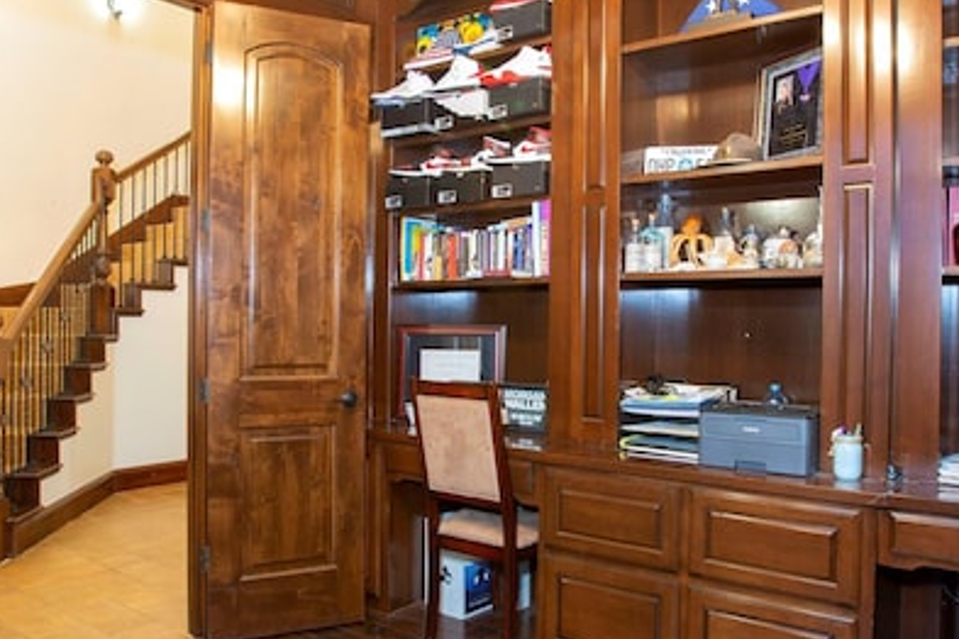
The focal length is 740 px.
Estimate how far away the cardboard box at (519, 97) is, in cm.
304.5
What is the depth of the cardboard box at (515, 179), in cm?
307.2
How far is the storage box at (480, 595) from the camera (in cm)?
321.7
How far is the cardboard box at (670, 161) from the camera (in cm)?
274.2
